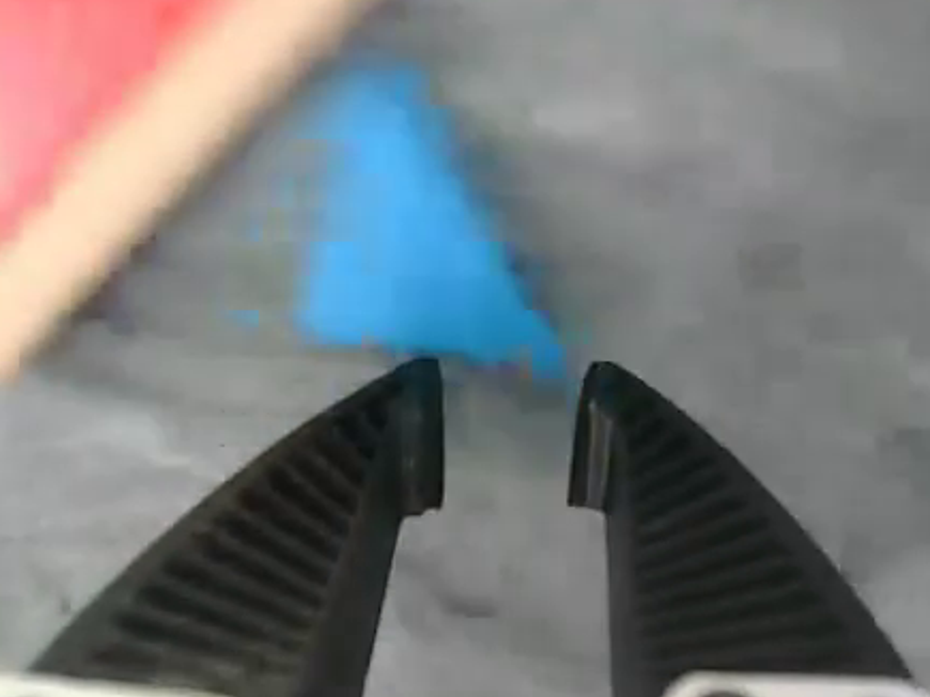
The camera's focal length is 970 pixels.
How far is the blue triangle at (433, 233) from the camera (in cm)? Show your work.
Real size ≈ 3.3 cm
Endpoints: (429, 353), (438, 106)
Size in the image = √((438 − 429)² + (353 − 106)²) = 247 px
Distance from the camera = focal length × real size ÷ size in the image = 970 × 3.3 ÷ 247 = 13.0 cm
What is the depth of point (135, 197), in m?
0.110
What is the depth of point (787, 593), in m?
0.088
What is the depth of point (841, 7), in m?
0.119
